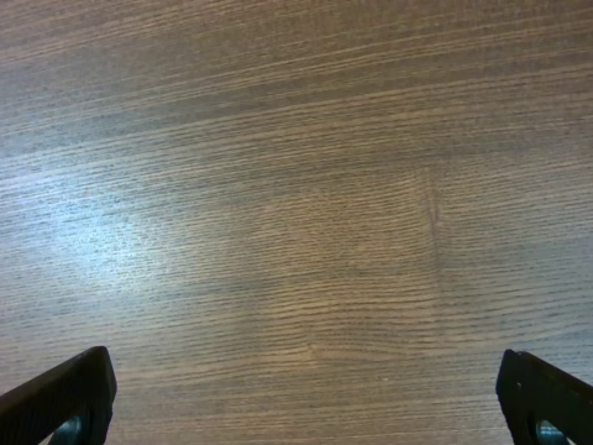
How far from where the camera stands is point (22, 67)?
247mm

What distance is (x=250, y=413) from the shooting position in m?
0.23

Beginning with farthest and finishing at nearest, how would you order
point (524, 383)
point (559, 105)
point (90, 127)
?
point (90, 127) > point (559, 105) > point (524, 383)

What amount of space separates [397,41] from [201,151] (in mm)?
125

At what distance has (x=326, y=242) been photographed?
0.22 meters

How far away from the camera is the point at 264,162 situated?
0.23 meters

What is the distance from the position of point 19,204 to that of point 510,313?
0.29 metres

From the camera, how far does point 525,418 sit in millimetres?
82

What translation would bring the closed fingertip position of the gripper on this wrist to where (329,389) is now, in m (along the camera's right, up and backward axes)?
(0.015, -0.061, -0.132)

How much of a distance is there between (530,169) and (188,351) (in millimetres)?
217

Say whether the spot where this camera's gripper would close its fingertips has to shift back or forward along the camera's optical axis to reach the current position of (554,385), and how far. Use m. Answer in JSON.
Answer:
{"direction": "back", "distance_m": 0.022}

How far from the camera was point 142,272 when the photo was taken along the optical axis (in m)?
0.24

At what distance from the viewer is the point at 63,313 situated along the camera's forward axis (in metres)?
0.25

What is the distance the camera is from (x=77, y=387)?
8.1cm

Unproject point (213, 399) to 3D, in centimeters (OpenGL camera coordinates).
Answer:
(-4.9, -10.4, -23.7)

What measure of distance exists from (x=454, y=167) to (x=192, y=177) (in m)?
0.15

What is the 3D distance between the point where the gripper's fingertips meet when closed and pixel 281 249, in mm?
135

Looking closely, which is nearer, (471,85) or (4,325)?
(471,85)

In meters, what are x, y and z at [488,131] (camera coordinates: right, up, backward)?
(0.103, 0.049, -0.209)

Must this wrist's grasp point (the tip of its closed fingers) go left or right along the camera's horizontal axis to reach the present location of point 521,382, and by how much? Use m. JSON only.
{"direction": "right", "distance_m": 0.044}

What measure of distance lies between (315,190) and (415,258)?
0.219 ft

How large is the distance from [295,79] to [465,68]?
9.2 cm

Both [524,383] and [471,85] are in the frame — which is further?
[471,85]

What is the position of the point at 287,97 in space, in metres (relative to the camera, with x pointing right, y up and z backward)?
(-0.005, 0.070, -0.224)

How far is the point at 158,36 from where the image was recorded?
23.4 cm

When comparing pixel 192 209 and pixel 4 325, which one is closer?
pixel 192 209

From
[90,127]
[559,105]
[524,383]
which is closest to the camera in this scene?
[524,383]
